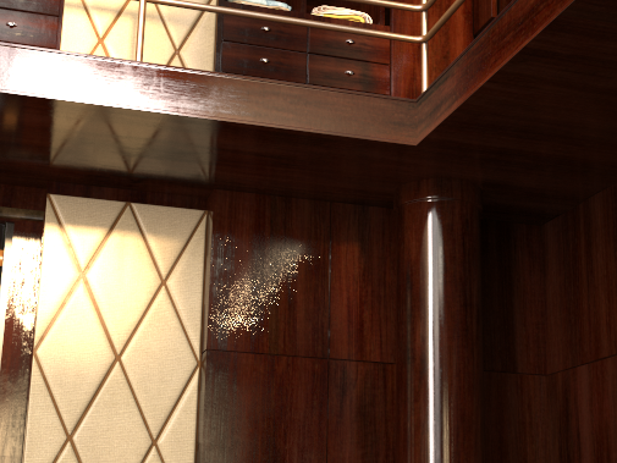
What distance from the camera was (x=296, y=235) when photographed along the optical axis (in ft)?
13.4

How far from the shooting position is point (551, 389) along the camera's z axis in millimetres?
4170

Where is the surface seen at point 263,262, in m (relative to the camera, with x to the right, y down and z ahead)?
(-0.17, 0.11, 4.02)

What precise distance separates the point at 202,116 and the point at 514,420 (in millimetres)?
1719

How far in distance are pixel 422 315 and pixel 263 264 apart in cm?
64

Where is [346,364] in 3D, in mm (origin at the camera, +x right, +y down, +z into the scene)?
(140, 494, 4006)

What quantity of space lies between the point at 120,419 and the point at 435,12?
220cm

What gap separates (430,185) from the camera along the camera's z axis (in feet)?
12.8

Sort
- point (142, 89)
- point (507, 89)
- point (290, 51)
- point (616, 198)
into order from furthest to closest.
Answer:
point (290, 51)
point (616, 198)
point (142, 89)
point (507, 89)

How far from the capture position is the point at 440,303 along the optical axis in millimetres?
3769

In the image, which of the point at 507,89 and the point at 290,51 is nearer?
the point at 507,89

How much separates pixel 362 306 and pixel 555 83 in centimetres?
130

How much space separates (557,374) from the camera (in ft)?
13.6

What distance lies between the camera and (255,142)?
3588 mm

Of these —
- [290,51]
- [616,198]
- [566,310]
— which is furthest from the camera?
[290,51]

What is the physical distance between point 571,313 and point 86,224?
6.04 feet

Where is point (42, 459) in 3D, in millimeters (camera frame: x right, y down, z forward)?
(-919, 788, 3694)

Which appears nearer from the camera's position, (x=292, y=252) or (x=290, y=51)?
(x=292, y=252)

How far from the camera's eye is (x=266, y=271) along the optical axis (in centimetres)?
401

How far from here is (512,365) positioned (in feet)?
13.8

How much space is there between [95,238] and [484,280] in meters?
1.51

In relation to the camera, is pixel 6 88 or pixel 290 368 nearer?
pixel 6 88

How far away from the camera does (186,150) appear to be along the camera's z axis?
12.1 ft
